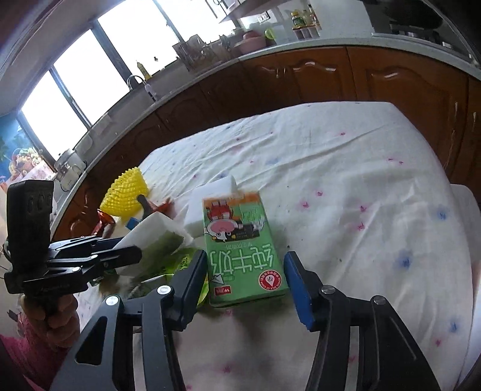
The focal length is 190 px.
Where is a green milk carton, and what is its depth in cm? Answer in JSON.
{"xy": [244, 270], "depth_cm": 10.8}
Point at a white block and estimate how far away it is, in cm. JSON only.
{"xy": [224, 186], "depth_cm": 20.7}
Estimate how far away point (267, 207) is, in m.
0.19
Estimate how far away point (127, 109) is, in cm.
130.7
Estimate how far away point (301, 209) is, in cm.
16.9
